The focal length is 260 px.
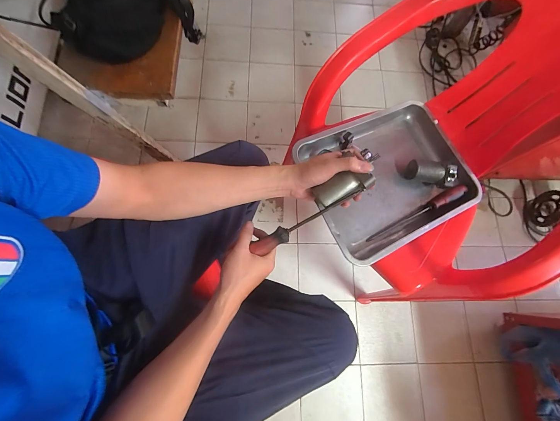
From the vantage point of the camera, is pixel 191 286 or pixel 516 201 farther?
pixel 516 201

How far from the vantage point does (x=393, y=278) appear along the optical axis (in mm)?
543

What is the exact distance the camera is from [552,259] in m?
0.407

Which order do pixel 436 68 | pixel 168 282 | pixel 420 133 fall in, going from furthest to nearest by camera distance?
pixel 436 68 > pixel 420 133 > pixel 168 282

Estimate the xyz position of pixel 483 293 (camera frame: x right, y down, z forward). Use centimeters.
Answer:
(36.3, 14.9, 46.1)

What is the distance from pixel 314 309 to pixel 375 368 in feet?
1.870

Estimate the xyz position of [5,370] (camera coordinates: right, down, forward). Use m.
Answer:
(-0.238, 0.139, 0.228)

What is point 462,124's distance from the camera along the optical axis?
61.7 centimetres

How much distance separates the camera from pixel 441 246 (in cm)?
55.3

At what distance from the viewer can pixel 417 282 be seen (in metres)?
0.538

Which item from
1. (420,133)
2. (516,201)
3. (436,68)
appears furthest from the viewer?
(436,68)

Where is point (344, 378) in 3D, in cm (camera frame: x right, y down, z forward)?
(21.2, 54.7, 84.6)

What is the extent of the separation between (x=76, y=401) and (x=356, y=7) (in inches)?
61.22

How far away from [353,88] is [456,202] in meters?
0.744

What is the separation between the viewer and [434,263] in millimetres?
547

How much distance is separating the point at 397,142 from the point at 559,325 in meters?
0.654

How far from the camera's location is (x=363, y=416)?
805 mm

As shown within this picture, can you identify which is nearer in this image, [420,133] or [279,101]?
[420,133]

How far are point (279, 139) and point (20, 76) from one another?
75.8 cm

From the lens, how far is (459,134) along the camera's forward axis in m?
0.631

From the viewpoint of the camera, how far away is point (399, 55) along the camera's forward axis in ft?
3.816

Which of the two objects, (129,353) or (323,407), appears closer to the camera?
(129,353)

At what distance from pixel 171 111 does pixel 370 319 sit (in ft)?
3.510
